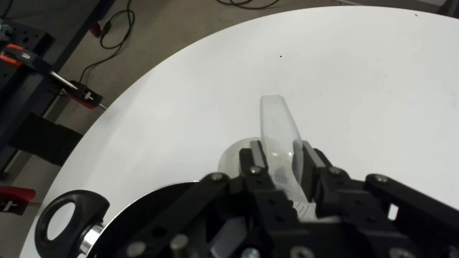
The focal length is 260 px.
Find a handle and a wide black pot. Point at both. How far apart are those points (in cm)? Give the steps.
Handle: pixel (90, 201), depth ≈ 29.9 cm
Wide black pot: pixel (90, 238), depth ≈ 28.2 cm
Difference across the image ≈ 3.6 cm
Depth difference = 29.9 − 28.2 = 1.7 cm
Distance = √(difference across the image² + depth difference²) = √(3.6² + 1.7²) = 4.0 cm
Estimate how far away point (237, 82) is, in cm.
44.2
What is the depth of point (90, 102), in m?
0.428
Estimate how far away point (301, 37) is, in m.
0.453
